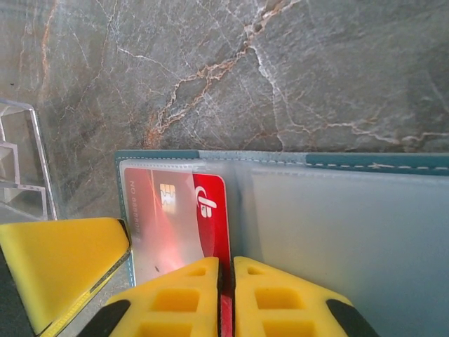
* **the red card at 210,210 lateral offset from jaws (millimetres; count right as positive):** -6
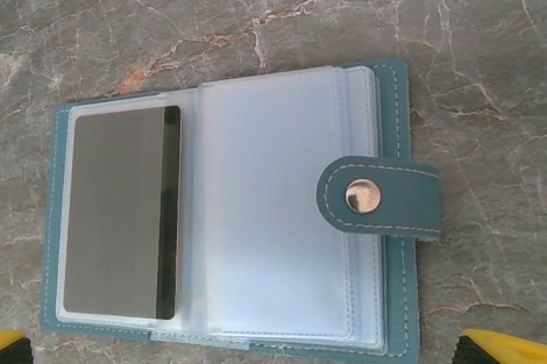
* **the holder at 400,277 lateral offset from jaws (millimetres; use signs: + is right):** +52
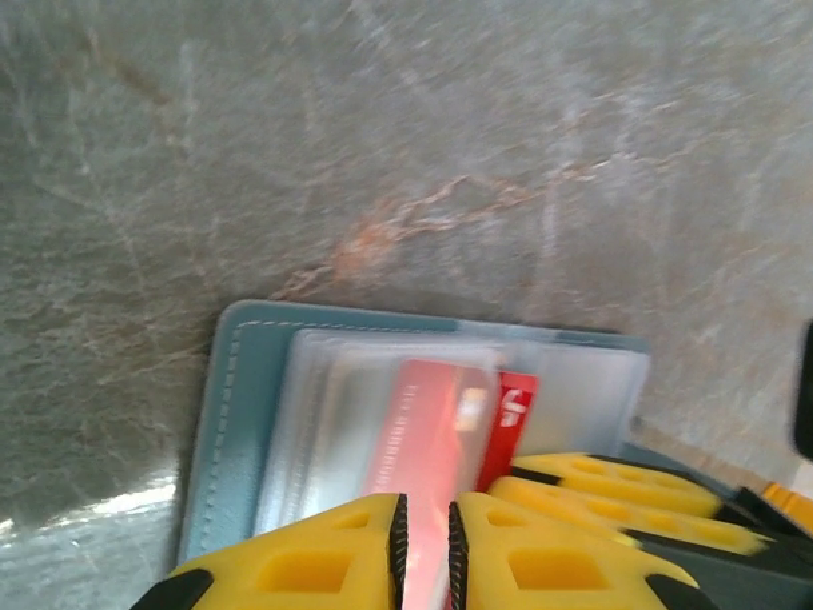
* **the red card at 515,407 lateral offset from jaws (millimetres; use signs: + is right):** +23
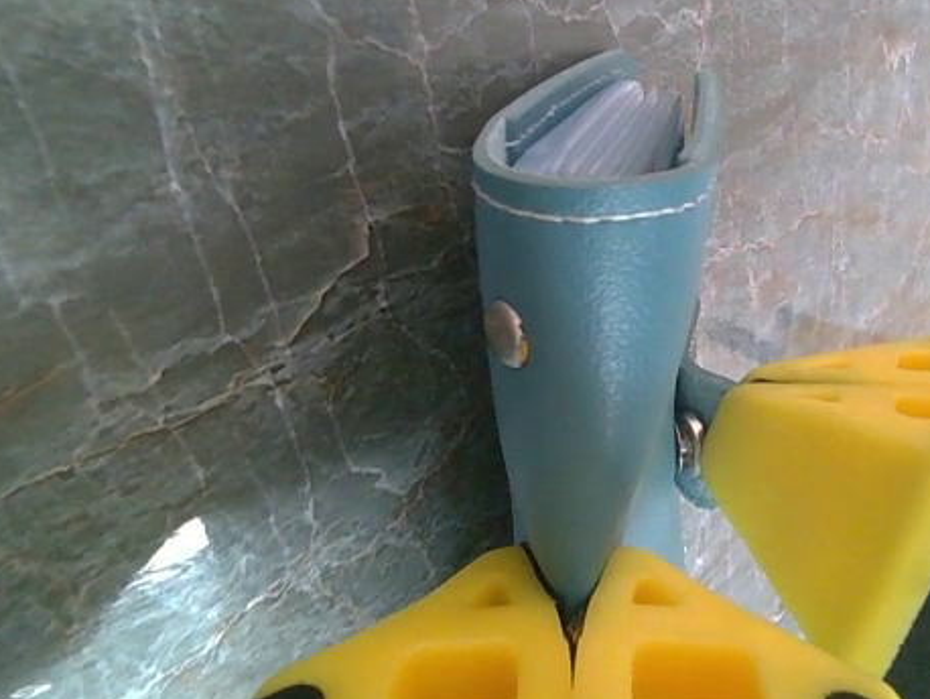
* **the small metal snap stud at 508,336 lateral offset from jaws (millimetres; use signs: + is right):** -6
